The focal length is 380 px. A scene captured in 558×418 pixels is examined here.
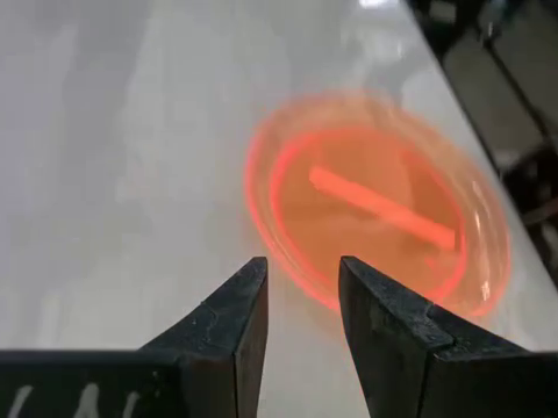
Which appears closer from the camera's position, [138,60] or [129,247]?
[129,247]

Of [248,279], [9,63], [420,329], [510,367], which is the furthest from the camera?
[9,63]

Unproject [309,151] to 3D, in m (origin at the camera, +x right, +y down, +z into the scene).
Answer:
(0.021, -0.039, 0.257)

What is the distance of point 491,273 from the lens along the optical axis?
244 millimetres

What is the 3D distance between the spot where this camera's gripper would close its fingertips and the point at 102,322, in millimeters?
98

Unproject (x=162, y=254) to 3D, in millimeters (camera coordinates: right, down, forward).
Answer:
(-57, 22, 181)

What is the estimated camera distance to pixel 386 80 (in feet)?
1.113

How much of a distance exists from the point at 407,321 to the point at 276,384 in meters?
0.113

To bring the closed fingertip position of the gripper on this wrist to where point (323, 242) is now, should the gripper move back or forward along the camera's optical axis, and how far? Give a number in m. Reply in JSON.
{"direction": "forward", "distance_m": 0.107}

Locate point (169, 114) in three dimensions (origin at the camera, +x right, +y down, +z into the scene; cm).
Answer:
(-7.0, -6.0, 23.7)

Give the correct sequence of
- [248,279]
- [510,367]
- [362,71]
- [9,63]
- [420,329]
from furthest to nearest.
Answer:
[362,71], [9,63], [248,279], [420,329], [510,367]

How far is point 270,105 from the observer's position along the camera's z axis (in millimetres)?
271

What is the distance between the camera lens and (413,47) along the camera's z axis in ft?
1.293

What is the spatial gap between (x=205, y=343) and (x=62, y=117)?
0.201 m

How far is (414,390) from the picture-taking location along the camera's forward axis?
6.3 centimetres

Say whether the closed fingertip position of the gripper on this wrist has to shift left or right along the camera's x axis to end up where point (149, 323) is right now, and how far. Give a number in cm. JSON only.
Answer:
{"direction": "left", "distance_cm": 6.4}

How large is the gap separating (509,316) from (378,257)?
0.089 metres

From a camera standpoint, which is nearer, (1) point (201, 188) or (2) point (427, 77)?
(1) point (201, 188)

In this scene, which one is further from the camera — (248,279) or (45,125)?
(45,125)

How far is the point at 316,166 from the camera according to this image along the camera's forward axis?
0.824 ft

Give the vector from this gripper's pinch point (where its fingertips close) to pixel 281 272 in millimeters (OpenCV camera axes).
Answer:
(-6, 13, 87)

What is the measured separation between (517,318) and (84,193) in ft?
0.843

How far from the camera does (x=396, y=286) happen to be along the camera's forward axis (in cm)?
8.4

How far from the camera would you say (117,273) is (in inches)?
6.68

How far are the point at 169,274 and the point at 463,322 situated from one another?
0.455ft

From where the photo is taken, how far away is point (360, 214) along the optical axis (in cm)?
23.9

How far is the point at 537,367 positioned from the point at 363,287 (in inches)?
1.86
